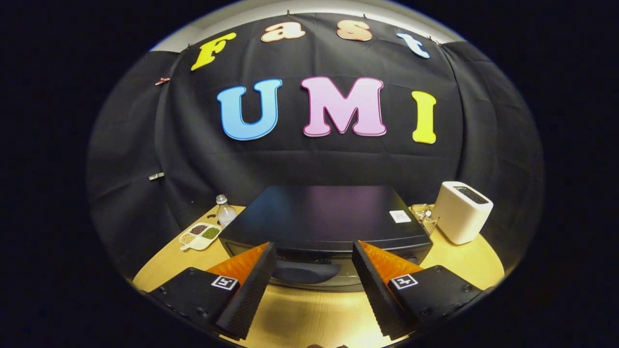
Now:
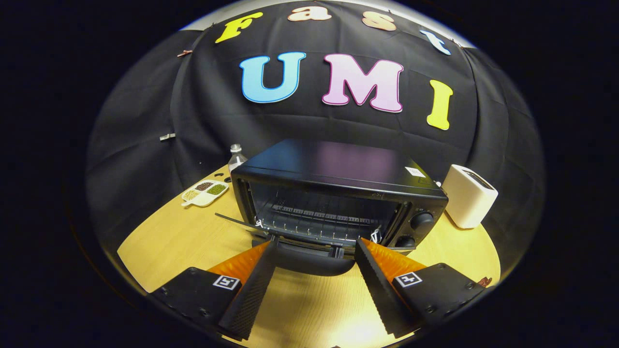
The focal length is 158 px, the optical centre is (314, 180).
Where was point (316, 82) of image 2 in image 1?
[296, 112]
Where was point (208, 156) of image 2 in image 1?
[199, 195]
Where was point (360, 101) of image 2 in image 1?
[342, 129]
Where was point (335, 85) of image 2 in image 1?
[315, 114]
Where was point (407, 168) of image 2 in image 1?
[392, 213]
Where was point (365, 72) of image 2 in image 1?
[345, 95]
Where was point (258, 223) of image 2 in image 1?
hidden
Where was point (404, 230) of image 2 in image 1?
hidden
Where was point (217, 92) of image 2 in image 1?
[199, 129]
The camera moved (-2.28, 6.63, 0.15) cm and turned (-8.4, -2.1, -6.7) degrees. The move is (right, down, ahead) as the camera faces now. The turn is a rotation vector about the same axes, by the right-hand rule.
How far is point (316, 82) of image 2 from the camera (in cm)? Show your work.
Same point in image 1: (296, 112)
Lens distortion: too large to triangulate
Estimated depth ≈ 56.2 cm
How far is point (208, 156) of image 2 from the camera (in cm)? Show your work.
Same point in image 1: (199, 195)
Lens distortion: too large to triangulate
Estimated depth ≈ 71.7 cm
